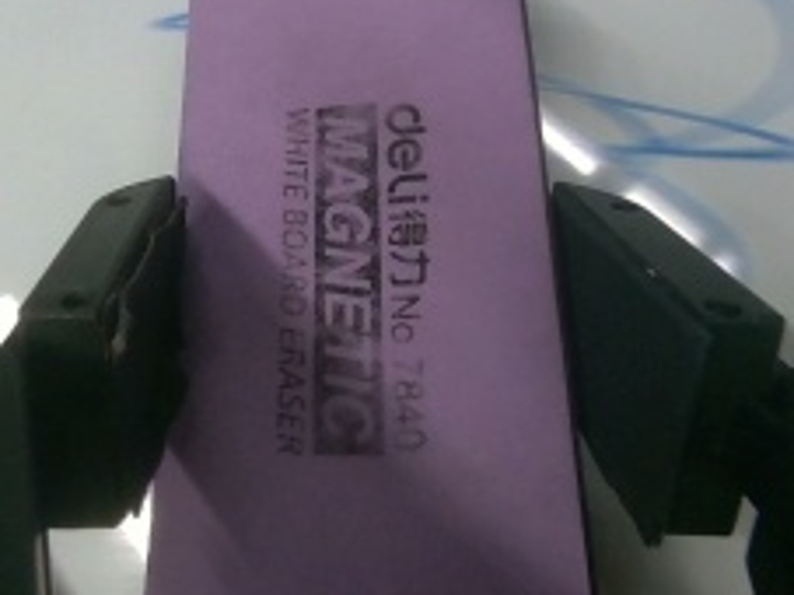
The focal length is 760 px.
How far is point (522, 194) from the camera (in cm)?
8.4
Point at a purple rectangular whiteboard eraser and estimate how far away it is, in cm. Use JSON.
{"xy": [365, 488], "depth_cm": 7.8}
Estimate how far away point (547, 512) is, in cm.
7.4
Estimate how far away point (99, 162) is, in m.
0.15
